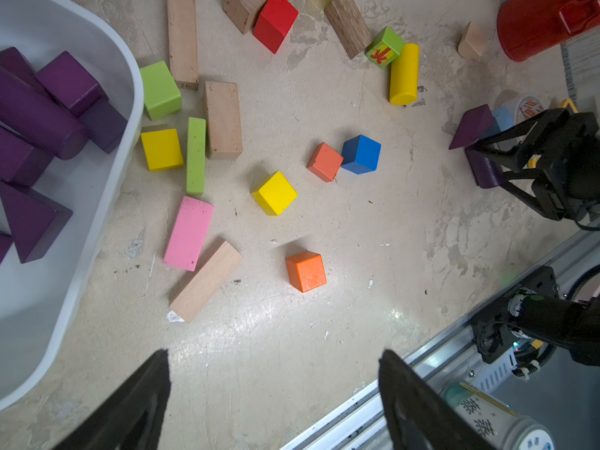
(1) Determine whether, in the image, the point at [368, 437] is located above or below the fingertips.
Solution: below
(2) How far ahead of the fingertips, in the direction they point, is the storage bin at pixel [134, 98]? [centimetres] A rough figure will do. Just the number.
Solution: 12
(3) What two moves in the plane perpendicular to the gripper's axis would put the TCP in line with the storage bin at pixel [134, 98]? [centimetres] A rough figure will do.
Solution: left by 9 / up by 8
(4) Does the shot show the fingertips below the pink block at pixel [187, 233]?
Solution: yes
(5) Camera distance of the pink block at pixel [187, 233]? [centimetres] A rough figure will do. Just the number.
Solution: 23
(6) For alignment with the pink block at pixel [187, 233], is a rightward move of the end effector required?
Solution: no
